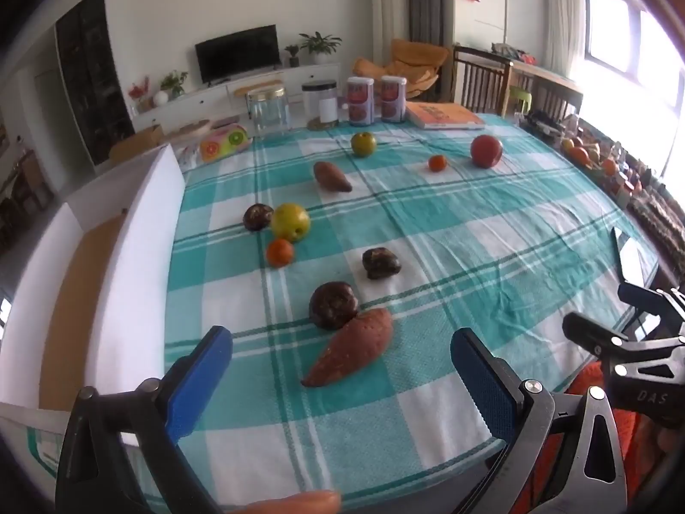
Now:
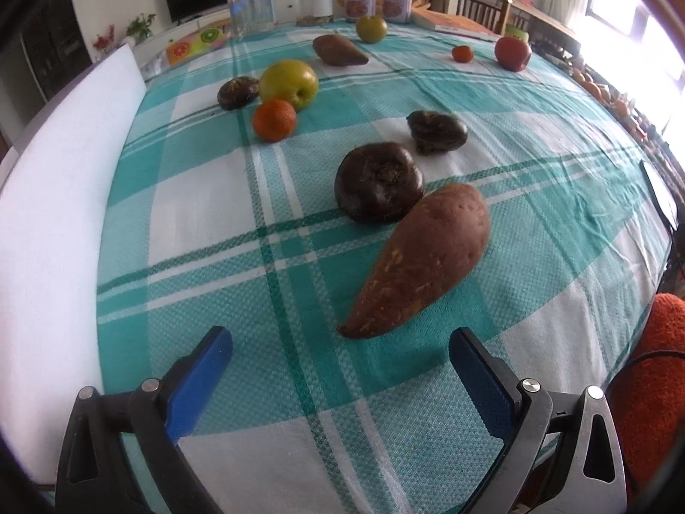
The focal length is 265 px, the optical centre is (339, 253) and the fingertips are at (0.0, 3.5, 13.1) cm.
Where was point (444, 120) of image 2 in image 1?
[381, 260]
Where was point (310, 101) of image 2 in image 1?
[305, 235]
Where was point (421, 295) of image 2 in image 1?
[340, 369]
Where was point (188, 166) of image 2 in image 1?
[224, 275]
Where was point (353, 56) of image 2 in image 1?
[341, 185]
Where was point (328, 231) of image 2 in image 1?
[305, 330]
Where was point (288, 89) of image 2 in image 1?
[289, 229]
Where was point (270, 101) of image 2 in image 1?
[276, 241]
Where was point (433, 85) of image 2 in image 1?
[400, 208]
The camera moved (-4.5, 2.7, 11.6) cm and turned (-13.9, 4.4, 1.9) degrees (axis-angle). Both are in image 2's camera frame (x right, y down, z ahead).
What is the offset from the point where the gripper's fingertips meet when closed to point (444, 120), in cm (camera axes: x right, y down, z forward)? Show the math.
Match in image 1: (381, 260)
Lens distortion: too large to triangulate
Depth ≈ 15.0 cm
Right of the camera ≈ 6.9 cm
Down from the camera ≈ -8.8 cm
From the fingertips = (right, down, depth) - fingertips = (6.9, -8.8, 15.0) - (0.0, 3.5, 13.1) = (6.9, -12.3, 1.9) cm
Between the fingers? no
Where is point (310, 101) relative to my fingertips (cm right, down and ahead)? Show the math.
Match in image 1: (305, 235)
Lens distortion: too large to triangulate
Depth ≈ 19.5 cm
Right of the camera ≈ -2.4 cm
Down from the camera ≈ -12.7 cm
From the fingertips = (right, down, depth) - fingertips = (-2.4, -12.7, 19.5) - (0.0, 3.5, 13.1) = (-2.4, -16.2, 6.4) cm
Between the fingers? no
